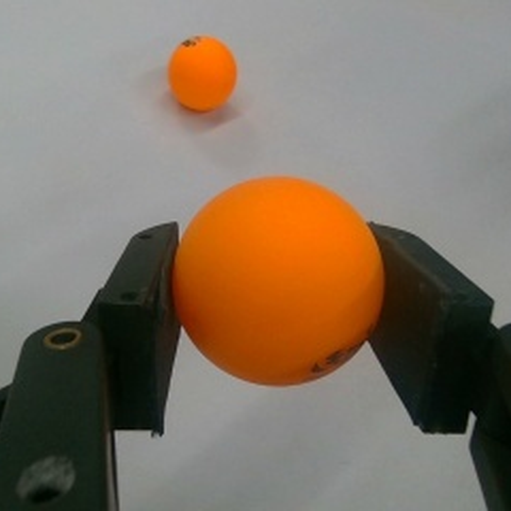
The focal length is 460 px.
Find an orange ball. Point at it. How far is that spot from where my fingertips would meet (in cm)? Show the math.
Where the fingertips would meet: pixel (264, 263), depth ≈ 11.2 cm
Orange ball: pixel (203, 62), depth ≈ 25.2 cm
Forward = object depth - fingertip depth = 25.2 - 11.2 = 14.0 cm
Right of the fingertips ≈ -2.1 cm
Down from the fingertips ≈ -10.7 cm
Distance = √(forward² + right² + down²) = √(14.0² + (-2.1)² + (-10.7)²) = 17.7 cm
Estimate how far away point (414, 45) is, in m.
0.35
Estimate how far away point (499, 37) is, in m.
0.38
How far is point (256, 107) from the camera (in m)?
0.29
